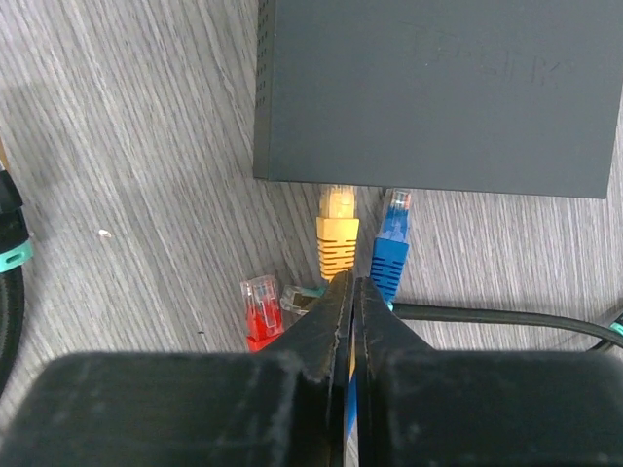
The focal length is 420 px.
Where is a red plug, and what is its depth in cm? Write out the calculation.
Pixel: (261, 309)
Edge pixels: (246, 314), (281, 310)
Size in pixels = sqrt((281 - 246)^2 + (314 - 310)^2) = 35 px
Physical size: about 1.2 cm
Depth = focal length * physical size / size in pixels = 420 * 1.2 / 35 = 14.4 cm
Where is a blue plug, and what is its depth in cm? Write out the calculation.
Pixel: (393, 244)
Edge pixels: (373, 242), (408, 249)
Size in pixels = sqrt((408 - 373)^2 + (249 - 242)^2) = 36 px
Physical size: about 1.4 cm
Depth = focal length * physical size / size in pixels = 420 * 1.4 / 36 = 16.3 cm
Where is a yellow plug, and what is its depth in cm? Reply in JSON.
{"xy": [336, 238], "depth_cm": 14.8}
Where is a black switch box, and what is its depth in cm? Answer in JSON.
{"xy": [443, 92], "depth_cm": 14.8}
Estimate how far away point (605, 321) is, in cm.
25.2
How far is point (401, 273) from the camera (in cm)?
18.3
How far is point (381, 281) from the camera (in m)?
0.17
